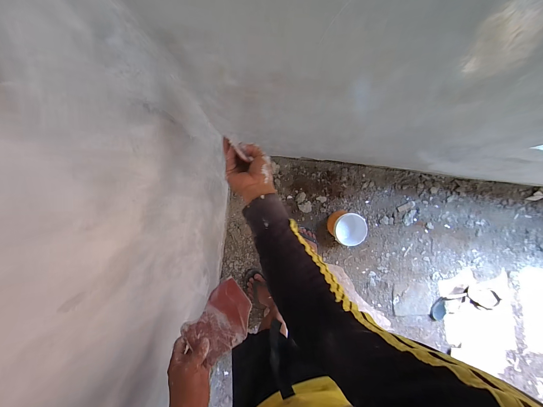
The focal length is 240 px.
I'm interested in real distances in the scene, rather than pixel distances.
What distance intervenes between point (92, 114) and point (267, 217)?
275 millimetres

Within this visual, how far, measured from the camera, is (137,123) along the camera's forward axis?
361mm

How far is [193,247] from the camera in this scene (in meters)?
0.714

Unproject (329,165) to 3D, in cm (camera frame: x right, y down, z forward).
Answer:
(29.4, -19.3, 122.0)

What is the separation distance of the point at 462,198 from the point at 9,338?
161.3cm

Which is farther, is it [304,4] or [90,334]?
[90,334]

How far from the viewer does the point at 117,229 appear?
34.4 cm

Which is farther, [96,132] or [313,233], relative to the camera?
[313,233]

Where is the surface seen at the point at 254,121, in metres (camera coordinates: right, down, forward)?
(-0.046, -0.219, 0.643)

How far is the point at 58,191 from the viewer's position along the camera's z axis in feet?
0.800

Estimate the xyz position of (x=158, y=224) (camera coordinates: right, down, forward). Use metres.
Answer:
(-0.219, 0.041, 0.470)

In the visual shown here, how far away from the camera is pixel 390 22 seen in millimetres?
275

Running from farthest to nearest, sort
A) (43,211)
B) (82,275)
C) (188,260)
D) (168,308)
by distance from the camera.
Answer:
(188,260), (168,308), (82,275), (43,211)

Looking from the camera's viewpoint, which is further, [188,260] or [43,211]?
[188,260]

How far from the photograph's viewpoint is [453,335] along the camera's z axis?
127.5 centimetres

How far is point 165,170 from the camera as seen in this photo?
470 mm

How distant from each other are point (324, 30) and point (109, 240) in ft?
1.280

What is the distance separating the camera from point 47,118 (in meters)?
0.222

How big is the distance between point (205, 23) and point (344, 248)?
3.855 ft

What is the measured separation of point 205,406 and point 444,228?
1.343 metres

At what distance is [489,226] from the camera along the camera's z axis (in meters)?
1.252

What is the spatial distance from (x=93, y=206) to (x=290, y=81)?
1.178ft

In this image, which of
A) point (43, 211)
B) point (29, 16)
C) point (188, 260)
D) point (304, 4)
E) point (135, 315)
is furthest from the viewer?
point (188, 260)
